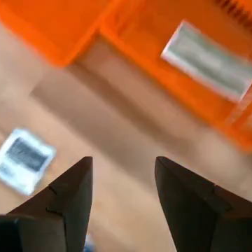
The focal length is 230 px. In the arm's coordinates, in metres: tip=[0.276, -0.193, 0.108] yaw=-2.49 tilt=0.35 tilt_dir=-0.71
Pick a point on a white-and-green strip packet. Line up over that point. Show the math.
White-and-green strip packet: at (211, 60)
Where the gripper would land: (126, 142)
Error right in the picture ≈ 0.079 m
Error up in the picture ≈ 0.078 m
Picture right, in the arm's axes = (cos(yaw), sin(yaw)) = (cos(-2.49), sin(-2.49)) = (-0.795, -0.606)
Picture up, in the arm's axes = (-sin(yaw), cos(yaw)) = (0.606, -0.795)
Move = error right × picture right + error up × picture up = 0.079 × (-0.795, -0.606) + 0.078 × (0.606, -0.795) = (-0.016, -0.110) m
Target = tip + move = (0.276, -0.193) + (-0.016, -0.110) = (0.260, -0.303) m
Length of the move = √((-0.016)² + (-0.110)²) = 0.111 m
Lined up before moving (within 0.02 m)? 0.111 ≥ 0.02, so no
